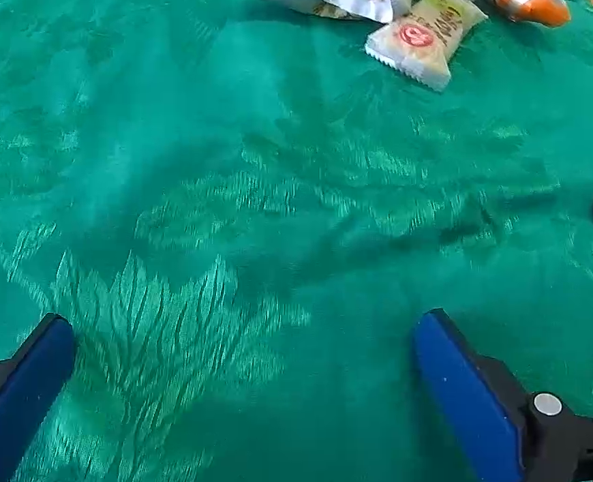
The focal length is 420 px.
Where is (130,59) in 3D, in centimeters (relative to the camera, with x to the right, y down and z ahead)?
(-7.7, -8.5, 17.2)

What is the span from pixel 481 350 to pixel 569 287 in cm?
4.8

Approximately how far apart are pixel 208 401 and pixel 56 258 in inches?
2.63

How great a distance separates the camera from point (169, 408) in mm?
100

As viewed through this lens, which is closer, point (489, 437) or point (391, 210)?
point (489, 437)

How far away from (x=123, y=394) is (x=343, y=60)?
0.163 metres

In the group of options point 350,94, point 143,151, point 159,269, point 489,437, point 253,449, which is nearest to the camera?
point 489,437

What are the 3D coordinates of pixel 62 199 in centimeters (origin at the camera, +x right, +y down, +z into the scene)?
(-8.1, -1.3, 12.9)

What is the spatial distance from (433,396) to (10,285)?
0.132 m

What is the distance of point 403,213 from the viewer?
0.136m

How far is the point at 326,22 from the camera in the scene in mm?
198

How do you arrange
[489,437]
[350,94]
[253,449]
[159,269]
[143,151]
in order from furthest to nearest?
[350,94] → [143,151] → [159,269] → [253,449] → [489,437]

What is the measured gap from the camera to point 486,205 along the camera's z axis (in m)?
0.142

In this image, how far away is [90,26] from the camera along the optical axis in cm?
18.5

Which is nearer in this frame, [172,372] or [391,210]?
[172,372]

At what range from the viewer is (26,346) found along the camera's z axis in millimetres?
83

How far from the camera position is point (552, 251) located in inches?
5.31

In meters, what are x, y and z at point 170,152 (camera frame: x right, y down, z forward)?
(-0.045, -0.032, 0.143)

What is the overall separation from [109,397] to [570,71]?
29.1cm

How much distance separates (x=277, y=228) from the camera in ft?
0.426

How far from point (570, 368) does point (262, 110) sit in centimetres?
14.8

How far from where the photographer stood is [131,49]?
17.5cm

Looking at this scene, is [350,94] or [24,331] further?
[350,94]
